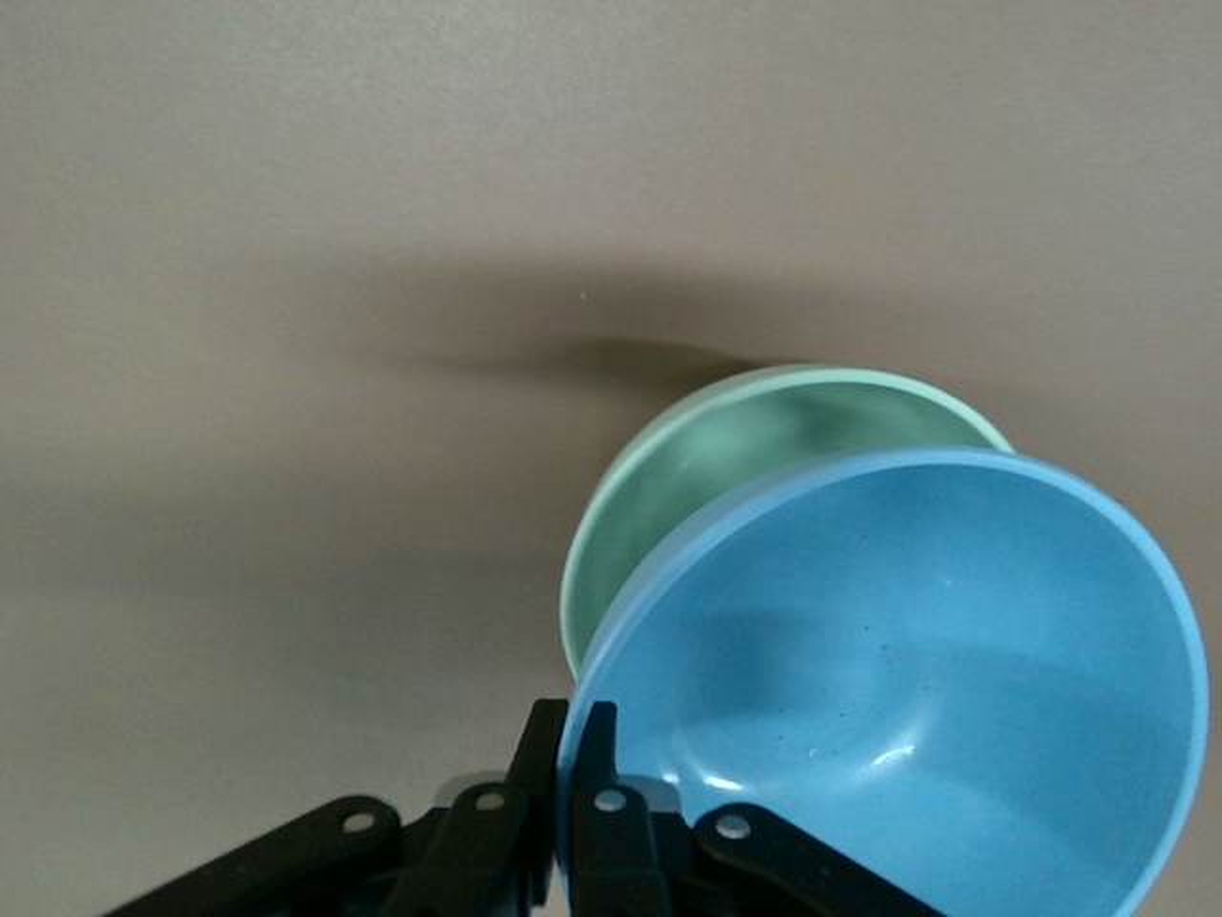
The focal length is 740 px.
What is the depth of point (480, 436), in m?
0.232
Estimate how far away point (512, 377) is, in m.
0.225
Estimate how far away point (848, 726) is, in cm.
19.5
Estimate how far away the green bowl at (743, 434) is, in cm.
20.3
